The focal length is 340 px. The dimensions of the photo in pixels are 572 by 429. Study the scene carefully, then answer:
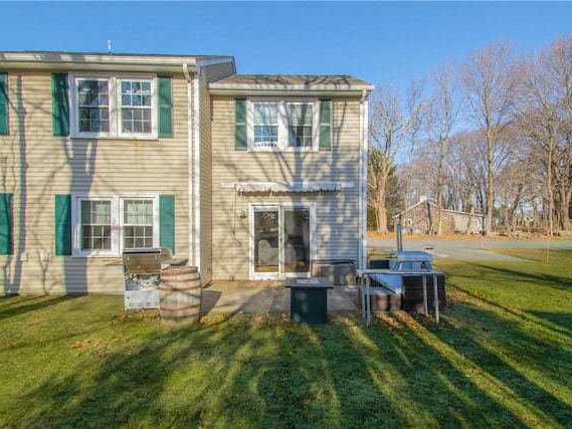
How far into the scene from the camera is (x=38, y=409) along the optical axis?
3235mm

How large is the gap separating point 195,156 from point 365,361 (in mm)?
6254

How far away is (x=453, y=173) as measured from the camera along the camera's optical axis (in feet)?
147

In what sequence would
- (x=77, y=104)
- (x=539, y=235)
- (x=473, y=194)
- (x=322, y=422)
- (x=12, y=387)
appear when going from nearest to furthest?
(x=322, y=422), (x=12, y=387), (x=77, y=104), (x=539, y=235), (x=473, y=194)

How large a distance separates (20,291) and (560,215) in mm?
43468

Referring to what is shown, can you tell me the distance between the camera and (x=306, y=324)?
5.86 m

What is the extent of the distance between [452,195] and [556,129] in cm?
1711

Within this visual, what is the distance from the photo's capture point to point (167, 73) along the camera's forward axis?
8283mm

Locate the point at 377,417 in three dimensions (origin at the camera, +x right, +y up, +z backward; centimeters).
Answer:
(86, -190, -317)

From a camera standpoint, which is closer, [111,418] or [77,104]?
[111,418]

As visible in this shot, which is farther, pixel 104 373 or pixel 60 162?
pixel 60 162

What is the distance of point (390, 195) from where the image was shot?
40001mm

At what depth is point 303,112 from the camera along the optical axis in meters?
9.73

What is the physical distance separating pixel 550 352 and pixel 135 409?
5.33 metres

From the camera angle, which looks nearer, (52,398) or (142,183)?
(52,398)

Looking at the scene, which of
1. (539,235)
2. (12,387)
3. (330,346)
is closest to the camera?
(12,387)

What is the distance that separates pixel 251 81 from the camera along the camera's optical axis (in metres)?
9.46

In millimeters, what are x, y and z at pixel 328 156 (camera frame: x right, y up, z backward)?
(1218, 1694, -9758)

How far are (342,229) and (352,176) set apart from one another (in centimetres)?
158

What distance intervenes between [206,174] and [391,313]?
5.81m

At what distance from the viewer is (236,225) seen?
9.70 m

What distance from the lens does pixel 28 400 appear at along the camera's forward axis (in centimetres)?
339

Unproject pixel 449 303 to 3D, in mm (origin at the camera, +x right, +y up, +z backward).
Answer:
(3486, -1905, -7246)
